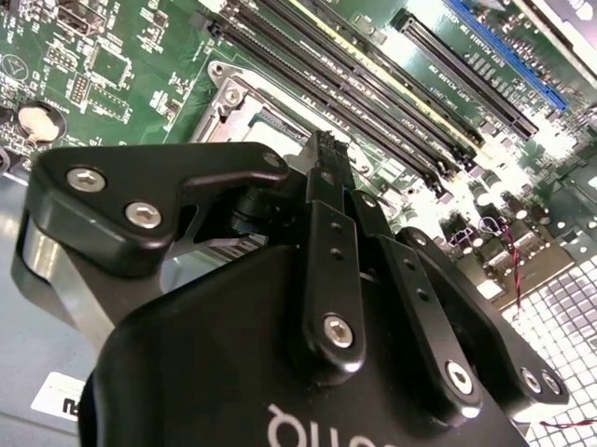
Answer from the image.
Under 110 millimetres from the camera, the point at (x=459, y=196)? no
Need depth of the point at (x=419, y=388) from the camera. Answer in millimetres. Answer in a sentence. The z-distance from the camera to the point at (x=419, y=388) is 73 millimetres.
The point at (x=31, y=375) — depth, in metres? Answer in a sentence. The point at (x=31, y=375) is at a depth of 0.158 metres.
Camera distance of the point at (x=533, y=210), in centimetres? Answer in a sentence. The distance from the camera to the point at (x=533, y=210) is 22.3 centimetres.
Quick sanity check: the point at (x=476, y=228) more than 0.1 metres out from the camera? yes
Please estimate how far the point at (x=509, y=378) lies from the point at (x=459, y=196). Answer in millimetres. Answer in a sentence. Measured in 3D, the distance from the point at (x=509, y=378) to the point at (x=459, y=196) is 151 millimetres.
